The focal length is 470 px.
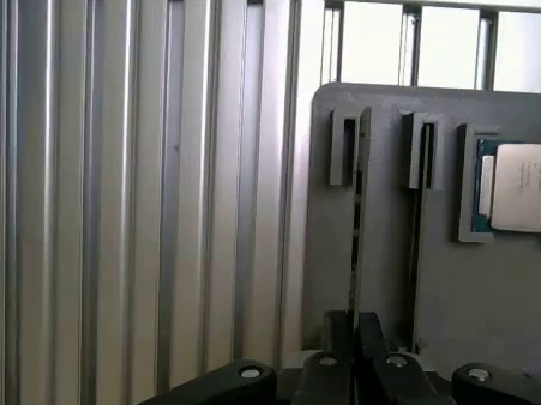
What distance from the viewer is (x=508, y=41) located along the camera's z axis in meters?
0.23

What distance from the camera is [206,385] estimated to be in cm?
9.9

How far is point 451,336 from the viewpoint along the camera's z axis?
23.6cm

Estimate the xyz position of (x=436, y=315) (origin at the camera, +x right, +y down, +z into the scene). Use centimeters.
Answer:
(8.4, 5.8, 23.5)

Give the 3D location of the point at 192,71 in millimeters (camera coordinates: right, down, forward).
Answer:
(-39, -67, 241)

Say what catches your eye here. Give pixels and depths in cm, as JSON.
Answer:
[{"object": "flat grey plastic holder", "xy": [504, 304], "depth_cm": 23.3}, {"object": "ribbed aluminium table", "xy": [109, 197], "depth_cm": 24.9}, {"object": "square silver-lidded processor chip", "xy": [527, 189], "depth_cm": 21.4}]

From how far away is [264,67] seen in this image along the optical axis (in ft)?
0.78

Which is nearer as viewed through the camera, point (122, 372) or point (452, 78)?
point (452, 78)

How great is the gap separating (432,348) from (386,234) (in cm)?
6.4

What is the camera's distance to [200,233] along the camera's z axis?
248mm

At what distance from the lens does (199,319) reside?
9.89 inches

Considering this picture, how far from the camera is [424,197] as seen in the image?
0.664 feet

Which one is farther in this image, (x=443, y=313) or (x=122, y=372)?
(x=122, y=372)

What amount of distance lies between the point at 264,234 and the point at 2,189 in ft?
0.45

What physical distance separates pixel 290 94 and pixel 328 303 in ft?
0.36

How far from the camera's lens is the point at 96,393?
0.844 ft

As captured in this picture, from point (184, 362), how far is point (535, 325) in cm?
18.3
